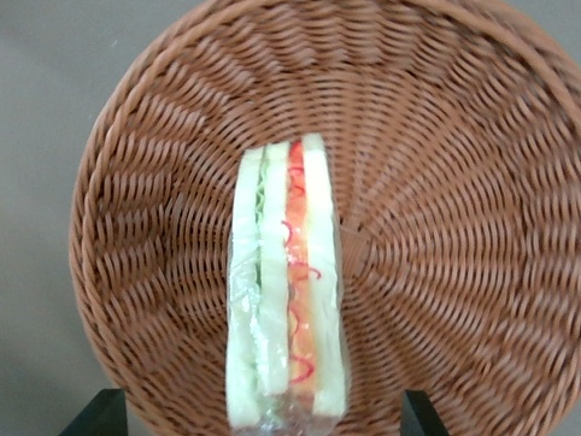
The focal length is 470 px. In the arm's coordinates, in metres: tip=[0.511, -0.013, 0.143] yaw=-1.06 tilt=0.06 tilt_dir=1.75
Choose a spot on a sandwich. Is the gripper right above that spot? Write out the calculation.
Sandwich: pixel (281, 296)
Going straight down, the gripper lands at: (273, 376)
Offset right in the picture ≈ 0.001 m
Offset up in the picture ≈ 0.026 m
Picture right, in the arm's axes = (cos(yaw), sin(yaw)) = (cos(-1.06), sin(-1.06)) = (0.489, -0.872)
Picture up, in the arm's axes = (-sin(yaw), cos(yaw)) = (0.872, 0.489)
Move = offset right * picture right + offset up * picture up = 0.001 * (0.489, -0.872) + 0.026 * (0.872, 0.489) = (0.023, 0.012) m
New position = tip + move = (0.511, -0.013) + (0.023, 0.012) = (0.534, -0.001) m
Distance to move = sqrt(0.023^2 + 0.012^2) = 0.026 m
Lined up (within 0.02 m)? 0.026 >= 0.02, so no
